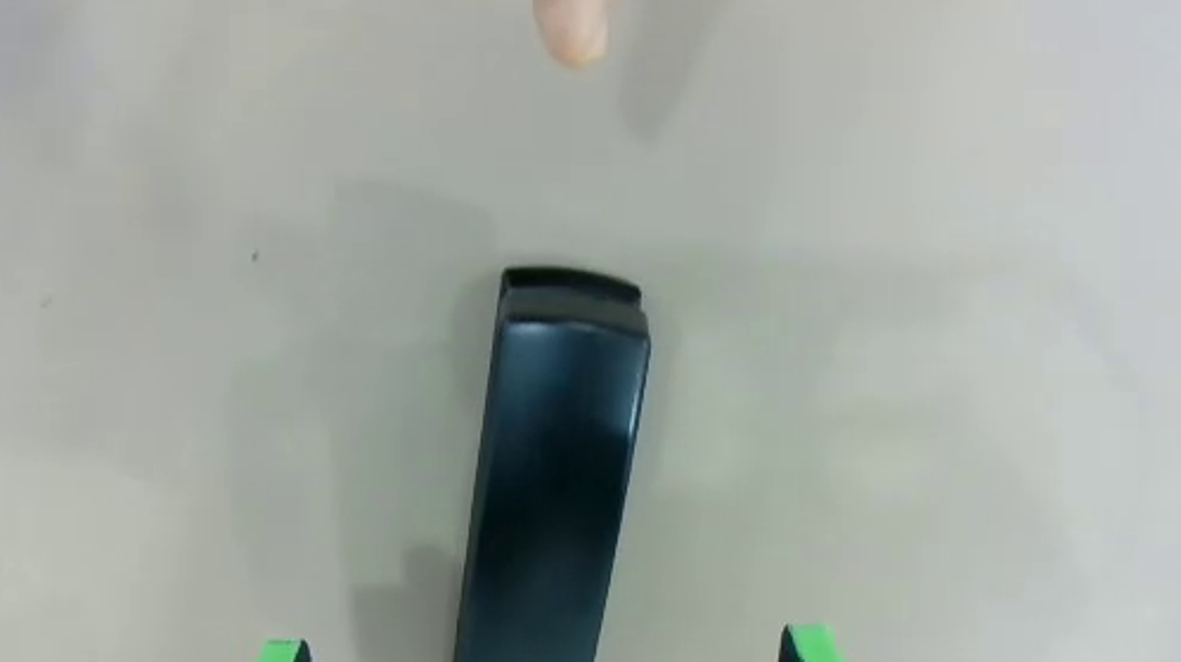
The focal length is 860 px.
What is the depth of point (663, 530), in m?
0.21
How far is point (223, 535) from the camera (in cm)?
20.9
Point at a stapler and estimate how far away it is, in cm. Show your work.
Position in the image: (554, 523)
Endpoints: (471, 524), (617, 542)
Size in pixels = √((617 − 471)² + (542 − 524)²) = 147 px
Actual size ≈ 2.8 cm
Depth = focal length × actual size ÷ size in pixels = 860 × 2.8 ÷ 147 = 16.4 cm
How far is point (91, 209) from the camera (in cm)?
19.7
